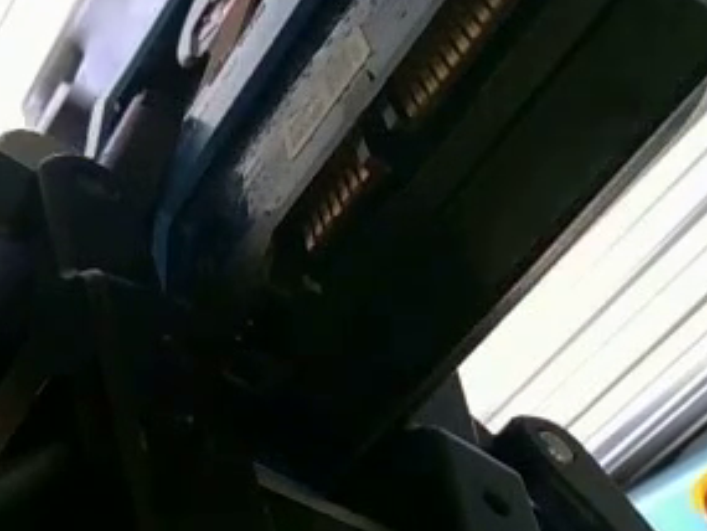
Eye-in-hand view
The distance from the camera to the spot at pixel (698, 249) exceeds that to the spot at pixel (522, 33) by 441 millimeters.
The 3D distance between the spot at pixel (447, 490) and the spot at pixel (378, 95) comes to 39 millimeters.
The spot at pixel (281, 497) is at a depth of 92 millimeters.
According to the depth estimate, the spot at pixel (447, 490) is 96 millimeters from the camera.
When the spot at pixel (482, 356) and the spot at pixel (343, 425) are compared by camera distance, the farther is the spot at pixel (482, 356).
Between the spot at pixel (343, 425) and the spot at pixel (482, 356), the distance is 457 millimeters.
